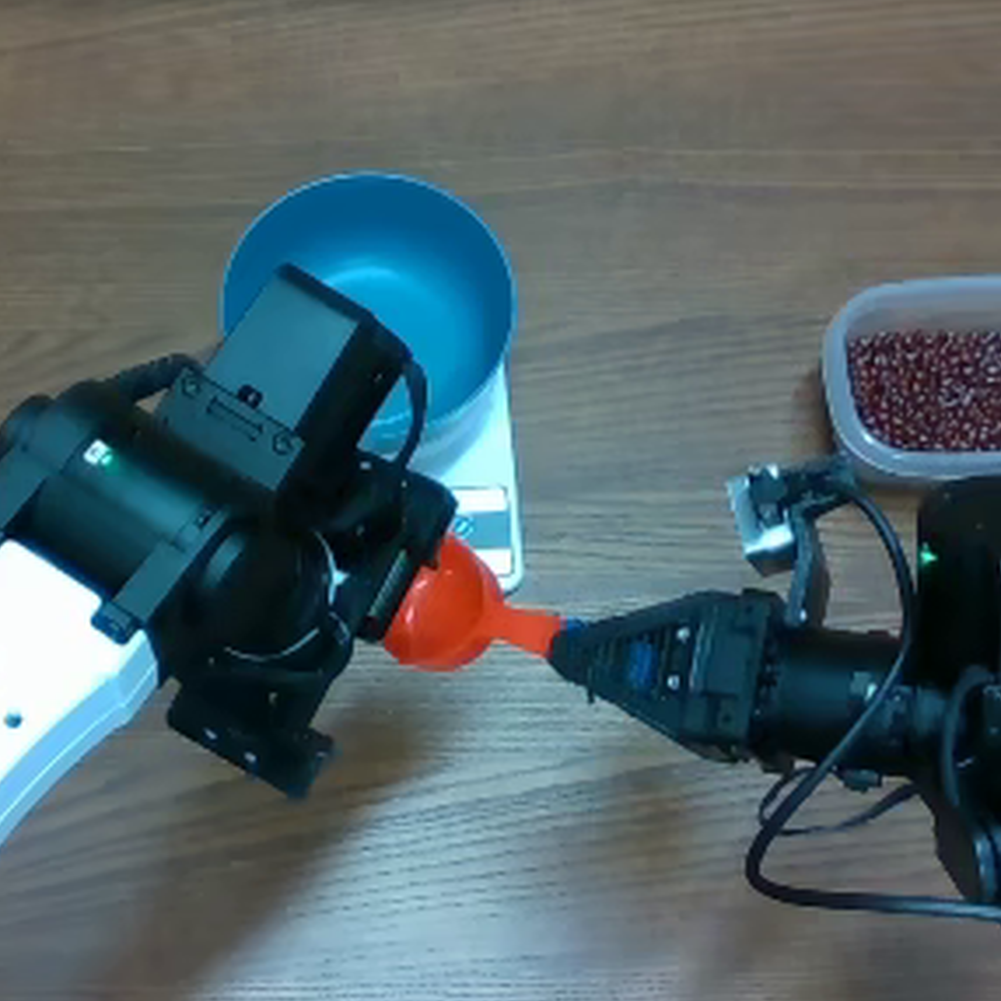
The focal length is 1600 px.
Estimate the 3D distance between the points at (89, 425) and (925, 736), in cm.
35.8
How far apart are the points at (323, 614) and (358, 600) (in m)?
0.025
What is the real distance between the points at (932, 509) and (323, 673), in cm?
23.8
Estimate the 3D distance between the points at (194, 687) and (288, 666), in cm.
4.2
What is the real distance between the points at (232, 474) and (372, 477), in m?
0.191
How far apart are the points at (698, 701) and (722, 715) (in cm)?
1.3
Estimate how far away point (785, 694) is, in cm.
65.1
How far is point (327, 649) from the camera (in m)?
0.622
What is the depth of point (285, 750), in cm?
64.7
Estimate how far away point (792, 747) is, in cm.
65.9
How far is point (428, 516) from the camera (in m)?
0.644
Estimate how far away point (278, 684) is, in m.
0.626
